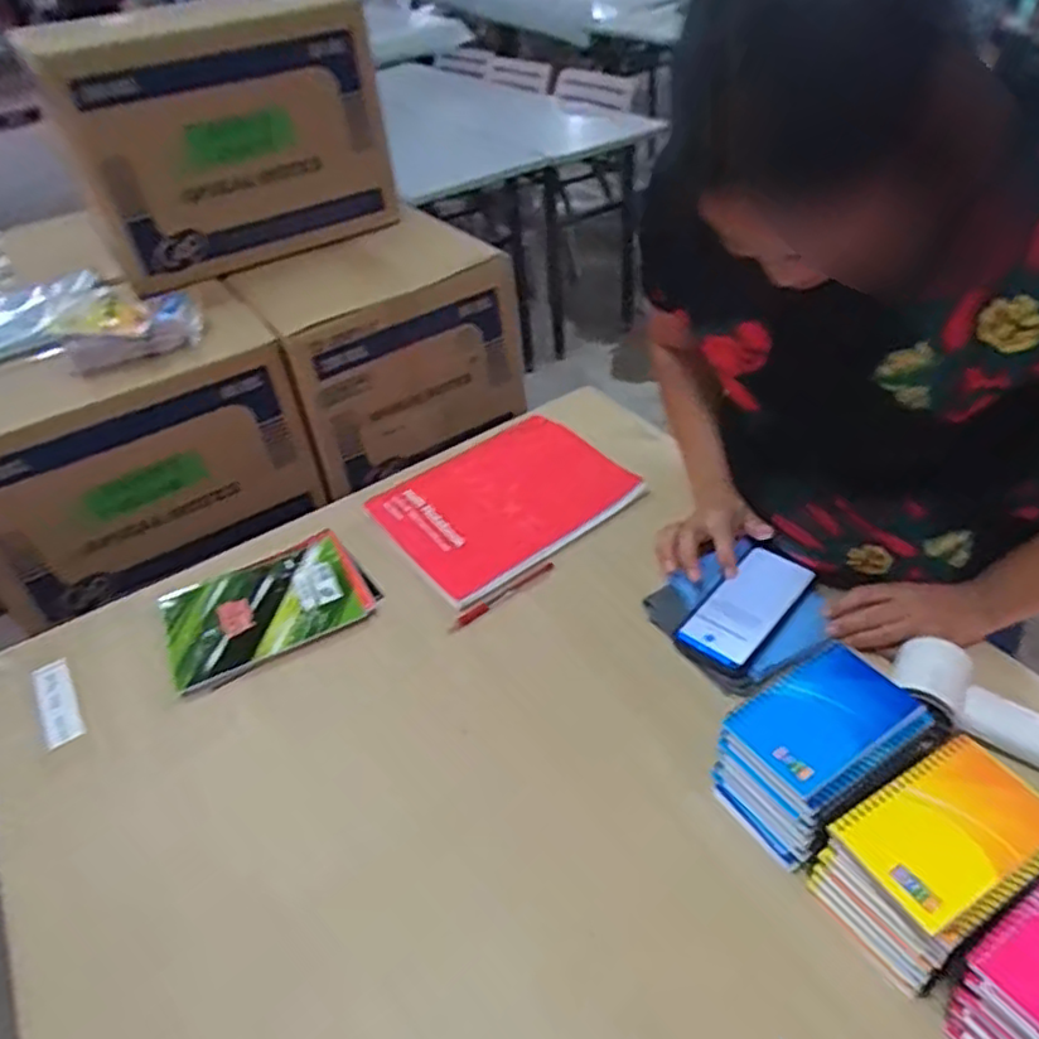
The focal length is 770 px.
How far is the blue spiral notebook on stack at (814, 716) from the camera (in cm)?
60.8
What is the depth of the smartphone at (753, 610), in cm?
77.0
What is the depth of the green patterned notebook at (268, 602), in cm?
85.5
